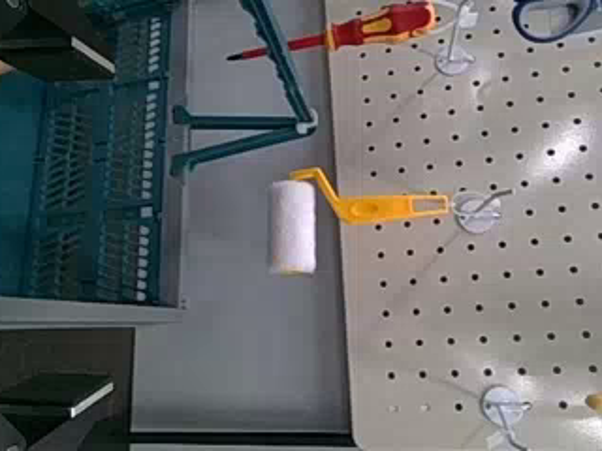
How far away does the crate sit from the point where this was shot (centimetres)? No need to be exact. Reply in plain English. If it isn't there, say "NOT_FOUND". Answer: It's about 34 centimeters away.
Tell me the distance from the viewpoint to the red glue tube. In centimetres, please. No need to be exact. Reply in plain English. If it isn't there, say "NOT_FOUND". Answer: NOT_FOUND
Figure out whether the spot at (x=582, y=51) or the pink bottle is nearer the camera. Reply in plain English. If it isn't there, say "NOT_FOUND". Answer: NOT_FOUND
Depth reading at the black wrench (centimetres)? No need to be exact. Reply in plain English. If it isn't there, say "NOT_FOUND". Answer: NOT_FOUND
